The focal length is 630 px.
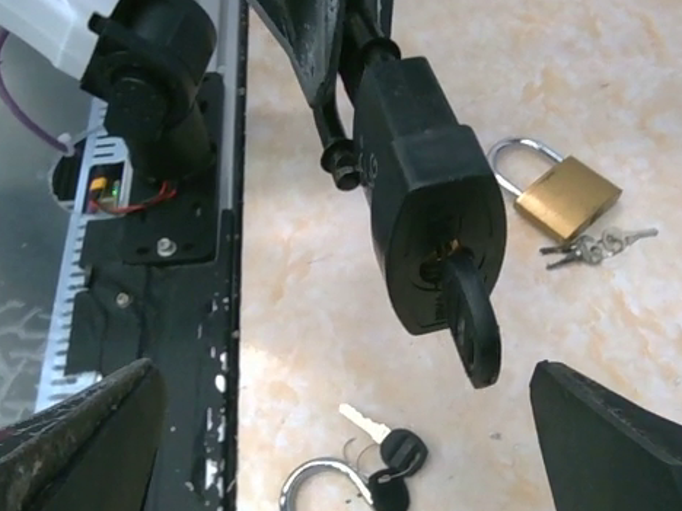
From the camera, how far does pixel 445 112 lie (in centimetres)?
14.1

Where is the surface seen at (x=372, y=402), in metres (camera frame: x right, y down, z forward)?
(0.021, 0.097, 0.411)

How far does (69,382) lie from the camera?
43.1 centimetres

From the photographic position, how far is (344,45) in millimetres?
185

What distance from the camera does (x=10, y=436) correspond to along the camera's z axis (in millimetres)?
97

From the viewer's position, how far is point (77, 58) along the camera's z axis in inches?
15.84

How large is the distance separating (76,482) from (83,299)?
39.0 cm

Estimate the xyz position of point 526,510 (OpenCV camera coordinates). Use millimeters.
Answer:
(112, 153, 365)

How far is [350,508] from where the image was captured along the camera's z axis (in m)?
0.376

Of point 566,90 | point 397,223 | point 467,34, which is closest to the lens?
point 397,223

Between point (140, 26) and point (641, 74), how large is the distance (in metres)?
0.417

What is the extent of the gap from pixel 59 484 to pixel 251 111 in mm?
496

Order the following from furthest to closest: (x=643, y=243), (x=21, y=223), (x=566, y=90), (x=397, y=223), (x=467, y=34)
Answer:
1. (x=467, y=34)
2. (x=566, y=90)
3. (x=21, y=223)
4. (x=643, y=243)
5. (x=397, y=223)

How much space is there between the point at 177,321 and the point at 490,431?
22.9cm

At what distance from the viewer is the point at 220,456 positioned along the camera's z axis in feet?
1.306

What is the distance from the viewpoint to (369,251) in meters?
0.474

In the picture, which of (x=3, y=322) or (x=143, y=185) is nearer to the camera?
(x=3, y=322)

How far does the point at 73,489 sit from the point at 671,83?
1.914ft

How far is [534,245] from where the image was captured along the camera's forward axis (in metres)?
0.465

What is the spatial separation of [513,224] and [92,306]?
1.036 feet

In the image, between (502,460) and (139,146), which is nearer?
(502,460)

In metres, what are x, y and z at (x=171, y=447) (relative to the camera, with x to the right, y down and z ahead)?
(-0.108, 0.124, 0.403)
